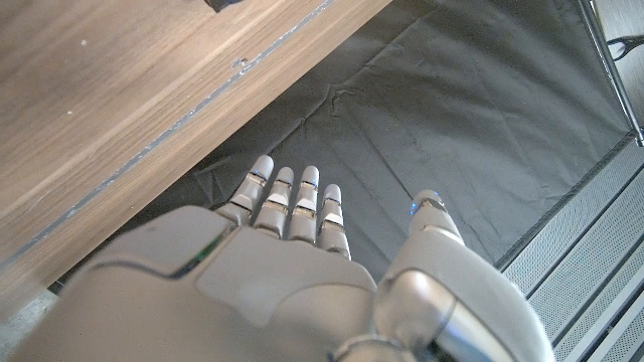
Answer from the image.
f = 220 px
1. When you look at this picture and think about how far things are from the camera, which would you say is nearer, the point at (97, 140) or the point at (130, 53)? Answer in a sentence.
The point at (130, 53) is in front.
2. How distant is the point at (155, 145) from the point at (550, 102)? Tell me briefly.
108.1 cm
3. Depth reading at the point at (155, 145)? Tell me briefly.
28.2 cm or so.
